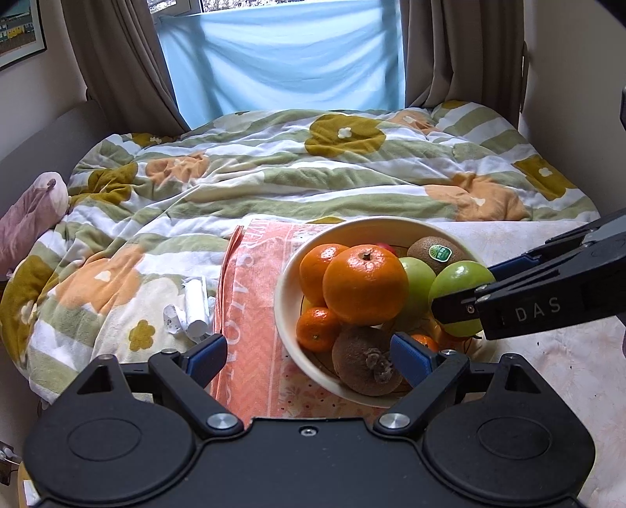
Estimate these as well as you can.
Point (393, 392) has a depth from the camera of 0.185 m.
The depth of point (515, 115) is 1.026 m.
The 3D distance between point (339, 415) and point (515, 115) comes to 1.575 m.
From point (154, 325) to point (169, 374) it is 0.511 m.
